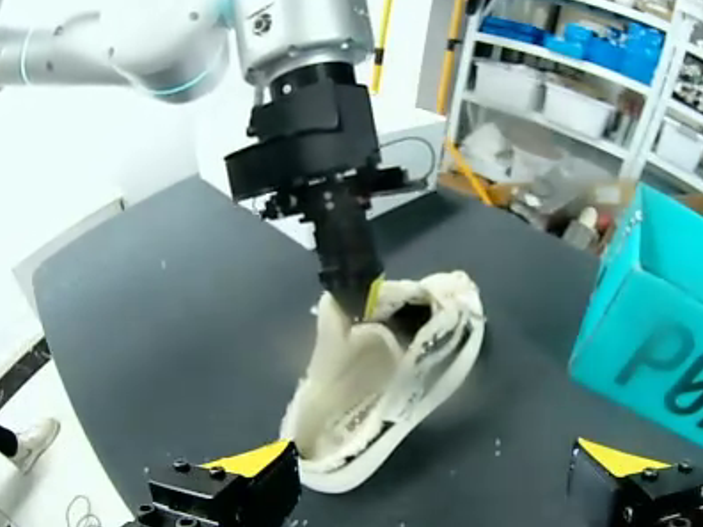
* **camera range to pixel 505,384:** 340 millimetres
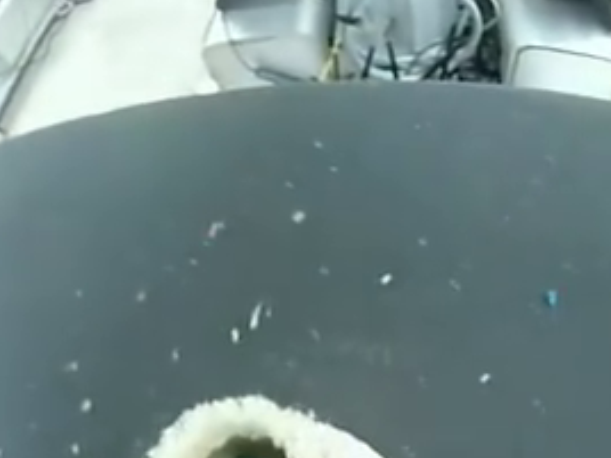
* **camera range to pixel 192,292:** 167 millimetres
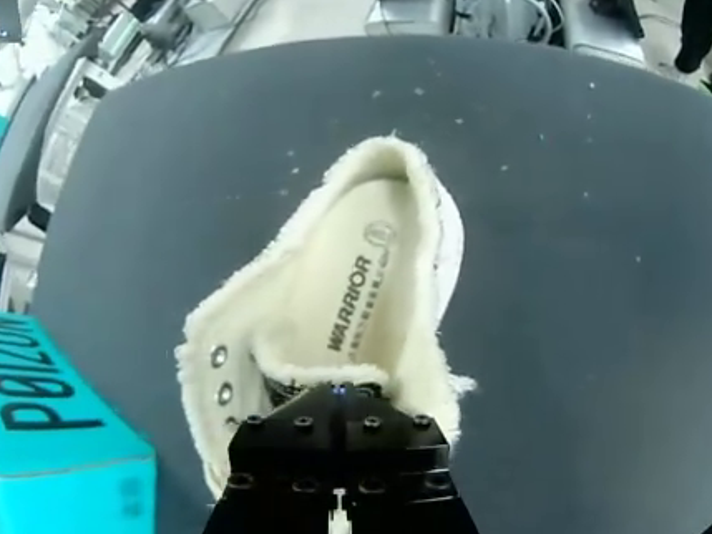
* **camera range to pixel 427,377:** 102 millimetres
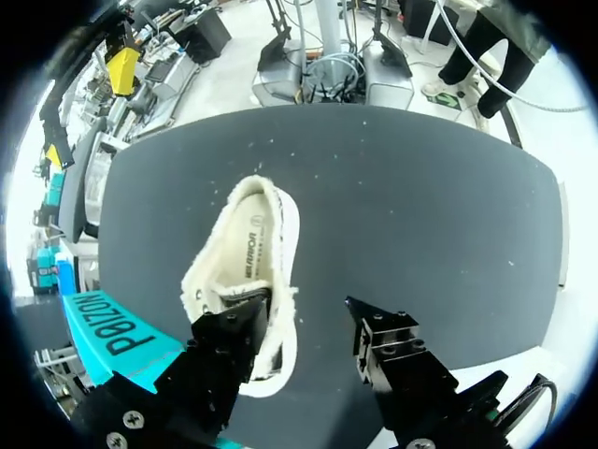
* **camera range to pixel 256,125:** 249 millimetres
